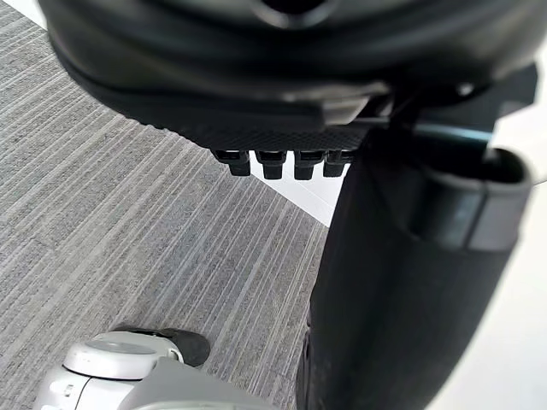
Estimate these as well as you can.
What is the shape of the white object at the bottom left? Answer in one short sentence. It has a smooth, rounded shape.
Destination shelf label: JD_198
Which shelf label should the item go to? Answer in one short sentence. The item should go to the shelf labelled JD_198.
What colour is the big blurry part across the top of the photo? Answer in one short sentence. The big blurry part across the top is black.
Which of the spot at pixel (425, 205) and the grey striped floor at (127, 213) is at the front, depth-wise? the spot at pixel (425, 205)
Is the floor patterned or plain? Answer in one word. Patterned
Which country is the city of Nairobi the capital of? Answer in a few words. It is Kenya's capital
